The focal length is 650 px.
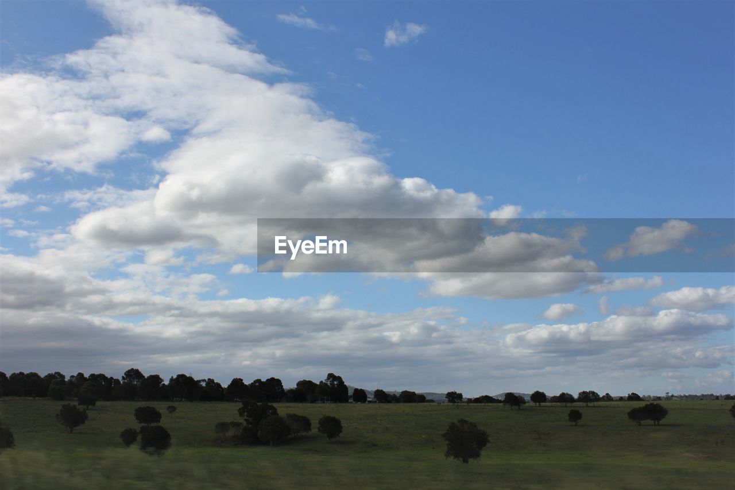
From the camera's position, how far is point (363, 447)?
78.0 m

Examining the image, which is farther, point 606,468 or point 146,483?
point 606,468

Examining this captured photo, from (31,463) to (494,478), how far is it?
2521cm

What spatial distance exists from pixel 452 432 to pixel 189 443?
35.2m

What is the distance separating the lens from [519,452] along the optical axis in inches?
2899

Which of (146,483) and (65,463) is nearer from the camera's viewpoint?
(146,483)

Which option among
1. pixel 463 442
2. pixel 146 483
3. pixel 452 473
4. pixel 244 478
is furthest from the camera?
pixel 463 442

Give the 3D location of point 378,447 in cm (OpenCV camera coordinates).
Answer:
(126, 2405, 7769)

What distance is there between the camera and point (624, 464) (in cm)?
5419

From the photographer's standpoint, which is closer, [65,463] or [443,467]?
[65,463]

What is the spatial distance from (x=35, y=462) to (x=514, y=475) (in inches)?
1090

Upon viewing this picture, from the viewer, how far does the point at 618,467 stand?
48.1 m

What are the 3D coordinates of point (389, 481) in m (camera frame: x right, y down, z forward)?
(1.16, 12.41, 34.34)

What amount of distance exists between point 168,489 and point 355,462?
29811mm

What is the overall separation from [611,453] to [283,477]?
50.8 m

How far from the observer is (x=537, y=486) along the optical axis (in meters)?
34.8

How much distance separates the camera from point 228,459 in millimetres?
53125

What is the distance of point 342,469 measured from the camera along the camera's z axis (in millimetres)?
44906

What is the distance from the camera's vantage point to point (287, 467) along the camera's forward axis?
41094 millimetres

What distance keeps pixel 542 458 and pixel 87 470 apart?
47.8 metres

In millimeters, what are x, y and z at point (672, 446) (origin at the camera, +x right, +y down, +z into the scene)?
(35509, 23494, 76312)

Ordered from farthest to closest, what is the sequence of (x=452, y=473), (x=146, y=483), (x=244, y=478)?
(x=452, y=473) > (x=244, y=478) > (x=146, y=483)

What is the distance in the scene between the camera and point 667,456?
6731 centimetres
